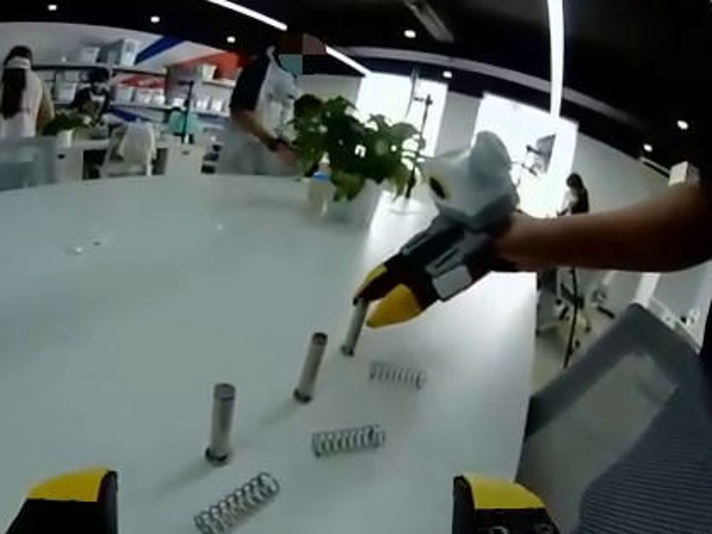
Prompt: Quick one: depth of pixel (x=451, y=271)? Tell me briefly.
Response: The distance from the camera to pixel (x=451, y=271) is 302 mm.

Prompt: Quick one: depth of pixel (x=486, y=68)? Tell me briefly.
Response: The distance from the camera to pixel (x=486, y=68) is 4375 mm.

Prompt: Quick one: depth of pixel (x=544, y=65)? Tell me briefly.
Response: The distance from the camera to pixel (x=544, y=65) is 3872 mm.

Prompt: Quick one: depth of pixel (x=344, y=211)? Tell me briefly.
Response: The distance from the camera to pixel (x=344, y=211) is 930 mm.

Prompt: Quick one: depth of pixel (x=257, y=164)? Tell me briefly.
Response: The distance from the camera to pixel (x=257, y=164) is 1561 mm.

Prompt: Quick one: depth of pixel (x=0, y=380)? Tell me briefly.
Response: The distance from the camera to pixel (x=0, y=380) is 161 mm.

